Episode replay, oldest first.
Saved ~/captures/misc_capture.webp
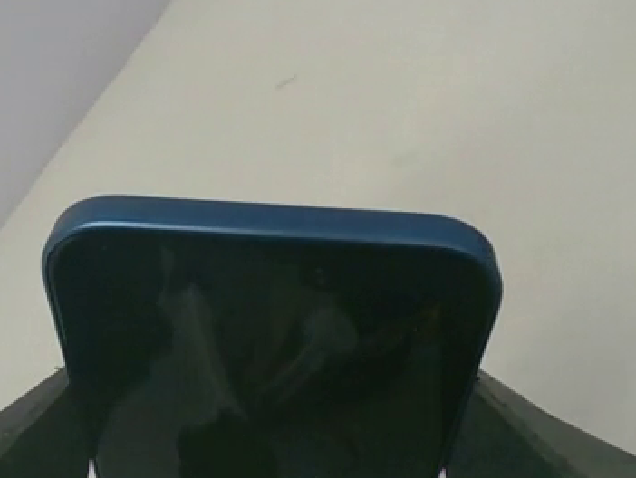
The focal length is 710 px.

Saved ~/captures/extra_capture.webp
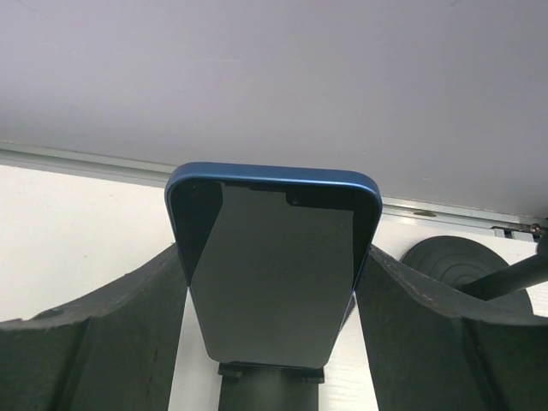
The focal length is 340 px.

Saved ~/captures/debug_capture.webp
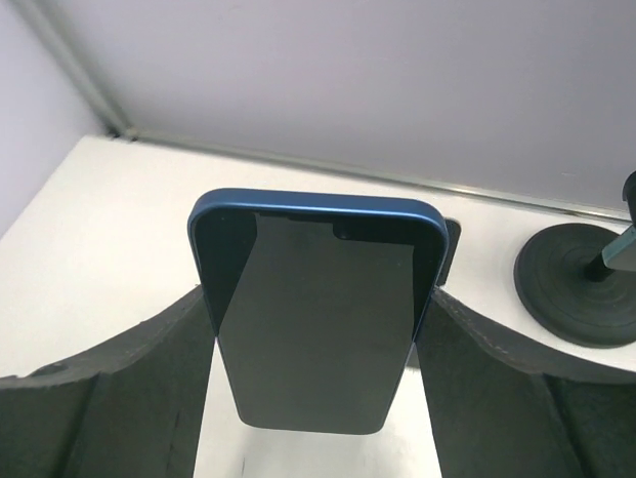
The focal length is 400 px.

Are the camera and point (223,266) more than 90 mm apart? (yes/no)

yes

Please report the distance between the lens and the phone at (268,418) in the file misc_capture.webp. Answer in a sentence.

The phone at (268,418) in the file misc_capture.webp sits 127 mm from the camera.

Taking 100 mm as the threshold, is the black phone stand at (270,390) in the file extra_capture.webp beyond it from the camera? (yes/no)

yes

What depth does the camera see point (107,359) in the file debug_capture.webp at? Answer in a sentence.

Seen from the camera, point (107,359) in the file debug_capture.webp lies at a depth of 83 mm.

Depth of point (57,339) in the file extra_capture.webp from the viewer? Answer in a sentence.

The distance from the camera to point (57,339) in the file extra_capture.webp comes out to 59 mm.

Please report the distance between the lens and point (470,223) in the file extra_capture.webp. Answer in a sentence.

The distance from the camera to point (470,223) in the file extra_capture.webp is 365 mm.

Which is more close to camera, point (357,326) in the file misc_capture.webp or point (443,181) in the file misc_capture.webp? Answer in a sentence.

Of point (357,326) in the file misc_capture.webp and point (443,181) in the file misc_capture.webp, the one in front from the camera's view is point (357,326) in the file misc_capture.webp.

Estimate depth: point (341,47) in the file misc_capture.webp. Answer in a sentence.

Seen from the camera, point (341,47) in the file misc_capture.webp lies at a depth of 526 mm.

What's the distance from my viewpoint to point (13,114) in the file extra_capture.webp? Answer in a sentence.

Along the camera's viewing axis, point (13,114) in the file extra_capture.webp is 339 mm out.

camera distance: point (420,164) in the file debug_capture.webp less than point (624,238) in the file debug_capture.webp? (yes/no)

no

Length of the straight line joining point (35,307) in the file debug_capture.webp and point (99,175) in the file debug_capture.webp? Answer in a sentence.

Taking depth into account, point (35,307) in the file debug_capture.webp and point (99,175) in the file debug_capture.webp are 171 mm apart.

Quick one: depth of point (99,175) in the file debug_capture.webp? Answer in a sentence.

Point (99,175) in the file debug_capture.webp appears at a camera distance of 486 mm.

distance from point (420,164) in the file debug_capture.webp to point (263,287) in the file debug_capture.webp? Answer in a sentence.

The actual distance between point (420,164) in the file debug_capture.webp and point (263,287) in the file debug_capture.webp is close to 373 mm.

